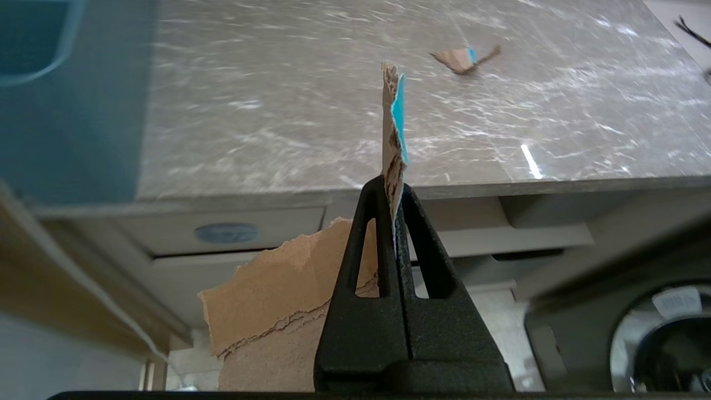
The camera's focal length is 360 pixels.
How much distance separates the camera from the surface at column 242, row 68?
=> 52.3 cm
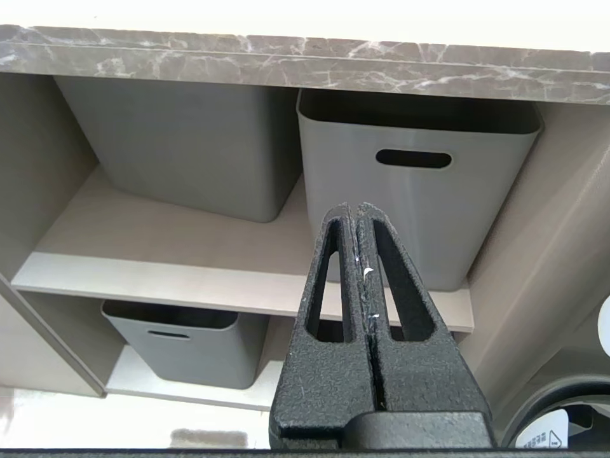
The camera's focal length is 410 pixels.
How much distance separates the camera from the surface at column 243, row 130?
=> 59.2 cm
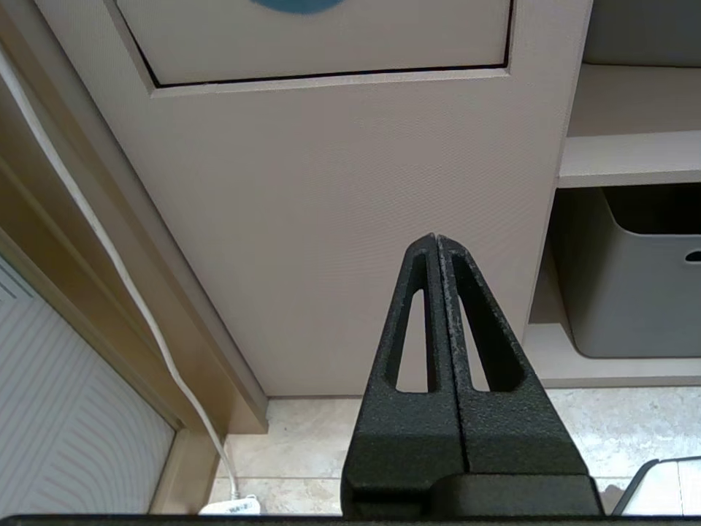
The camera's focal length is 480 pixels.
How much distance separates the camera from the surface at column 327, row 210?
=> 49.9 cm
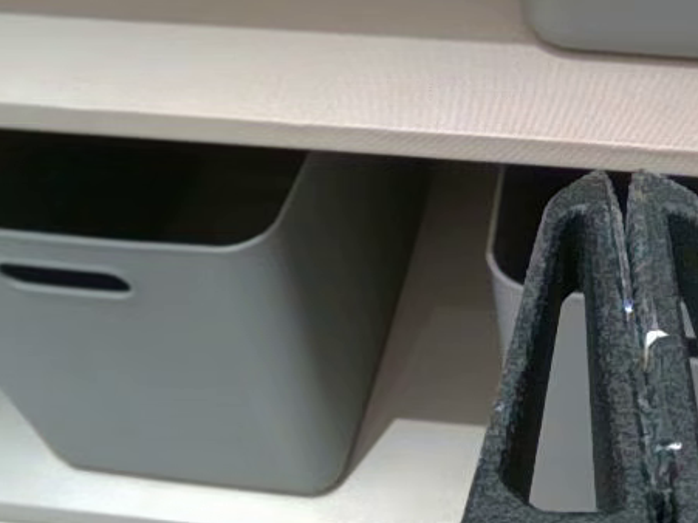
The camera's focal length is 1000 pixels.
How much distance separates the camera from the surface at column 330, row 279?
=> 67.5 cm
